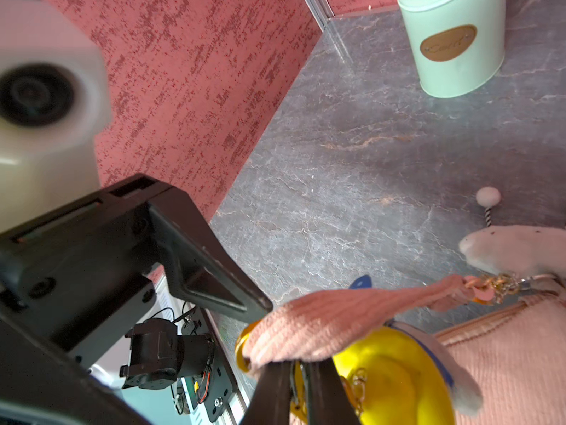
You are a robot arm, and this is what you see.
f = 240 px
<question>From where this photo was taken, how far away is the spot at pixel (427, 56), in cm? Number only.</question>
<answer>29.8</answer>
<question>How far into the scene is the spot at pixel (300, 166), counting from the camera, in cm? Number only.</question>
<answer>49.0</answer>
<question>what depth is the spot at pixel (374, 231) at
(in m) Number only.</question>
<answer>0.343</answer>
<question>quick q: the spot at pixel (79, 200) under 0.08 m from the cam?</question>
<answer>no</answer>
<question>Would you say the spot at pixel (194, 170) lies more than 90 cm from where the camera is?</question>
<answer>no</answer>
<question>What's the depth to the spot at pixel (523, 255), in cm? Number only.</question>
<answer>19.7</answer>
